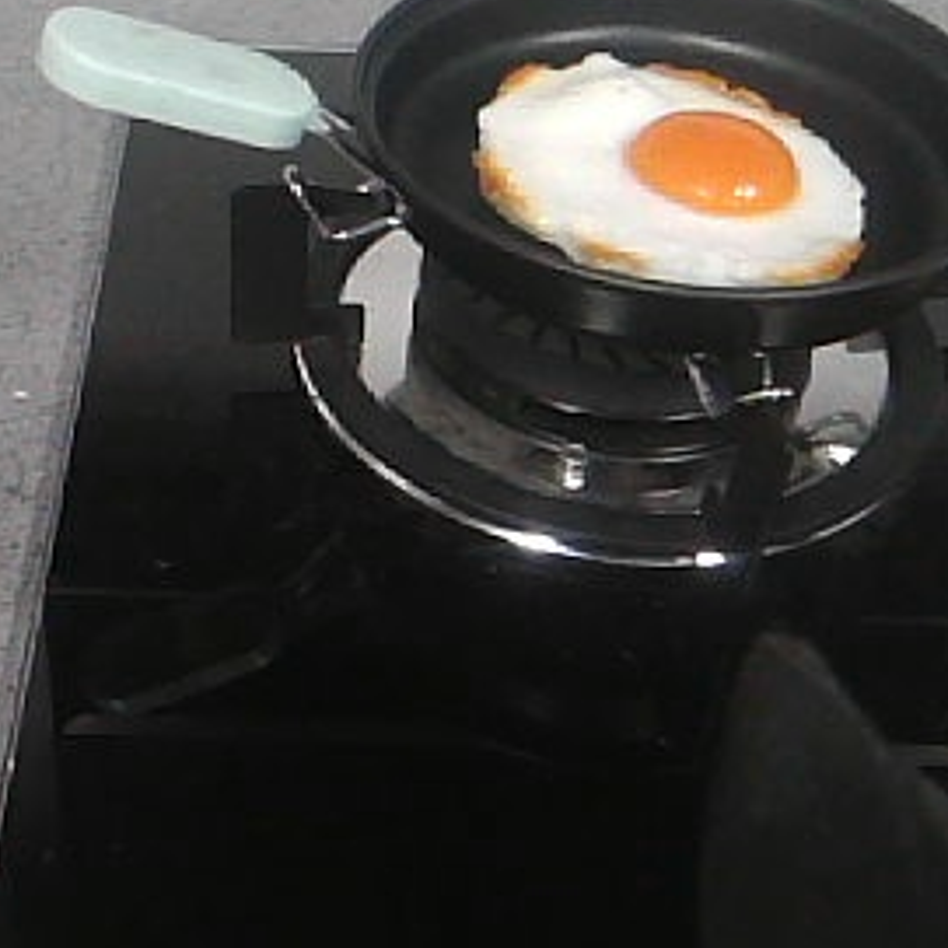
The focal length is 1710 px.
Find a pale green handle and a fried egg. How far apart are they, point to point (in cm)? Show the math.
Pale green handle: at (183, 78), depth: about 38.3 cm
Fried egg: at (676, 176), depth: about 42.0 cm
Offset in the image plane: about 11.9 cm
Depth offset = 42.0 - 38.3 = 3.7 cm
Straight-line distance = sqrt(offset in the image plane^2 + depth offset^2) = sqrt(11.9^2 + 3.7^2) = 12.5 cm
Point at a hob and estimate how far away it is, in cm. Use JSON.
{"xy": [372, 890], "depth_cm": 35.3}
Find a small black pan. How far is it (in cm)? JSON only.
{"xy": [935, 103], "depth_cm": 44.2}
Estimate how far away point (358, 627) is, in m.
0.41
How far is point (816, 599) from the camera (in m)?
0.42
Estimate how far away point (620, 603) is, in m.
0.41
